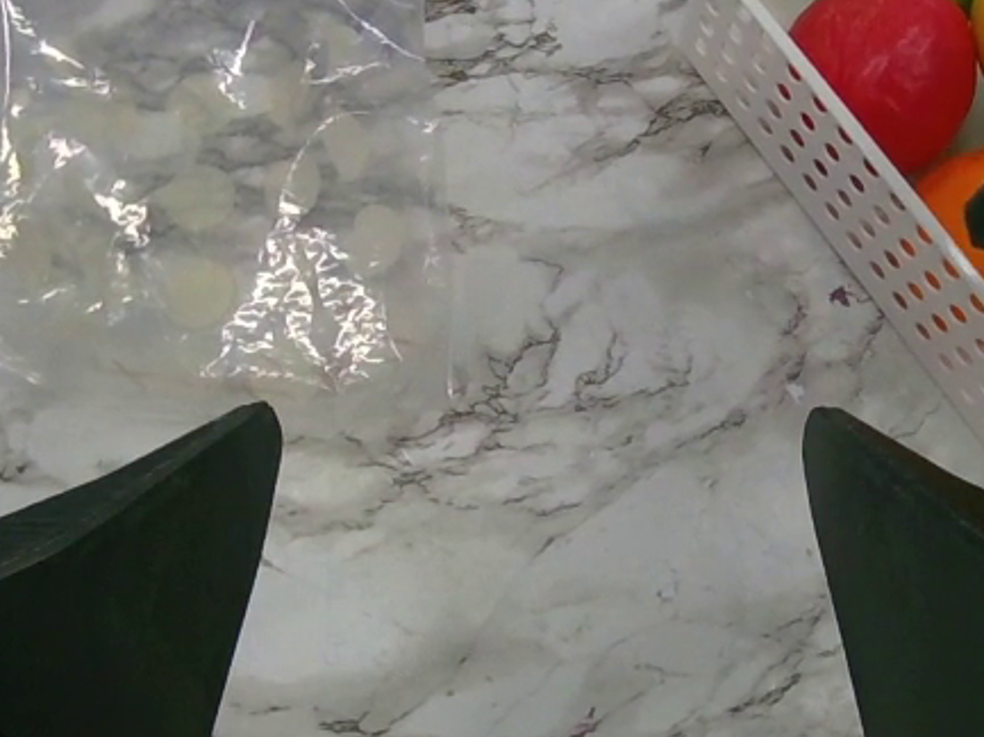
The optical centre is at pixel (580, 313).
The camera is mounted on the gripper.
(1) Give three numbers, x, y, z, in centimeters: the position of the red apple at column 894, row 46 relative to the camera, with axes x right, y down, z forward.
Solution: 11.3, -9.6, 32.0
